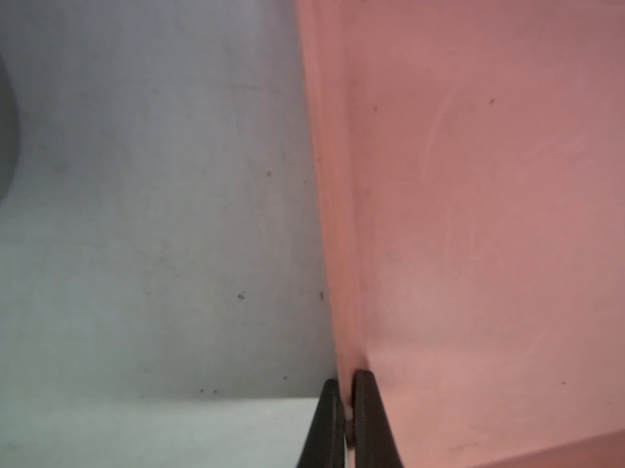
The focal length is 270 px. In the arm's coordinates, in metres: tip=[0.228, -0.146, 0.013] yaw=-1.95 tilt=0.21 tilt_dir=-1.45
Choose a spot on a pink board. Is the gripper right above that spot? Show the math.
Pink board: at (506, 124)
Going straight down, the gripper lands at: (329, 385)
Gap right in the picture: about 0.048 m
Gap up in the picture: about 0.082 m
Picture right, in the arm's axes = (cos(yaw), sin(yaw)) = (cos(-1.95), sin(-1.95)) = (-0.370, -0.929)
Picture up, in the arm's axes = (-sin(yaw), cos(yaw)) = (0.929, -0.370)
Move = gap right * picture right + gap up * picture up = 0.048 * (-0.370, -0.929) + 0.082 * (0.929, -0.370) = (0.058, -0.075) m
Goal = tip + move = (0.228, -0.146) + (0.058, -0.075) = (0.286, -0.221) m
Distance to move = sqrt(0.058^2 + (-0.075)^2) = 0.095 m
Lined up (within 0.02 m)? 0.095 >= 0.02, so no
